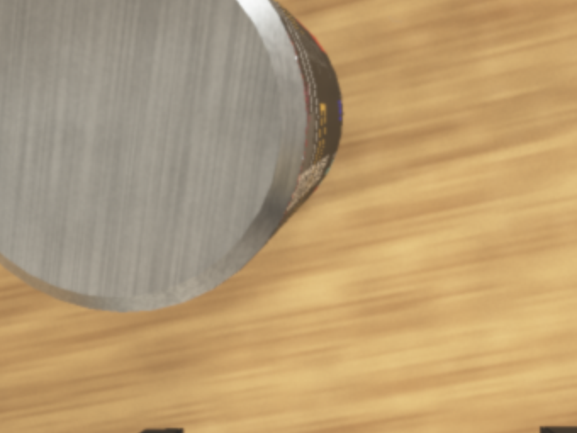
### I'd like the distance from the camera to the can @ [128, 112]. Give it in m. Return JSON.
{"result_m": 0.134}

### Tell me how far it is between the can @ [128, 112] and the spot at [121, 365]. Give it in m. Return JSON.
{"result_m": 0.149}

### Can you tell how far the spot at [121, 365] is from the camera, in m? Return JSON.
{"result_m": 0.261}

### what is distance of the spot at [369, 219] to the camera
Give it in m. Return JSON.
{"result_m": 0.242}

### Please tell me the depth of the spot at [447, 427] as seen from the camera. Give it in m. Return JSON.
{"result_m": 0.248}

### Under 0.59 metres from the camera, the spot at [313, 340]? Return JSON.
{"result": true}

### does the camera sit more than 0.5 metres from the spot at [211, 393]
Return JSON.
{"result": false}

